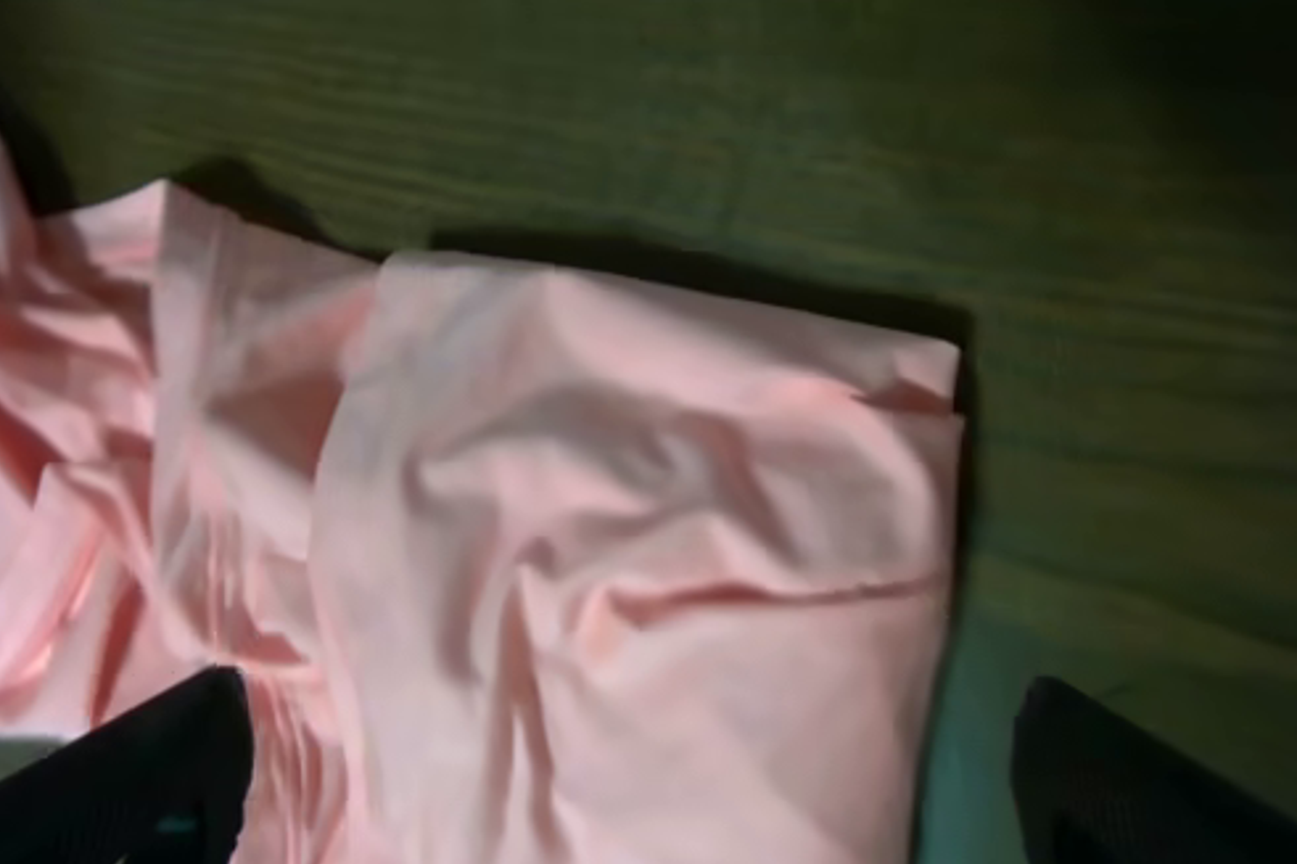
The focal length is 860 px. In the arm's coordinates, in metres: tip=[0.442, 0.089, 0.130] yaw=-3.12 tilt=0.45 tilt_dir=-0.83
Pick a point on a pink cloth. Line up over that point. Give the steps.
Pink cloth: at (529, 500)
Going straight down, the gripper lands at: (781, 534)
Error right in the image ~ -0.063 m
Error up in the image ~ 0.004 m
Image right, in the arm's axes = (cos(yaw), sin(yaw)) = (cos(-3.12), sin(-3.12)) = (-1.000, -0.022)
Image up, in the arm's axes = (-sin(yaw), cos(yaw)) = (0.022, -1.000)
Move = error right * image right + error up * image up = -0.063 * (-1.000, -0.022) + 0.004 * (0.022, -1.000) = (0.063, -0.003) m
Goal = tip + move = (0.442, 0.089) + (0.063, -0.003) = (0.505, 0.086) m
Distance to move = sqrt(0.063**2 + (-0.003)**2) = 0.063 m
Lined up already (within 0.02 m)? 0.063 >= 0.02, so no
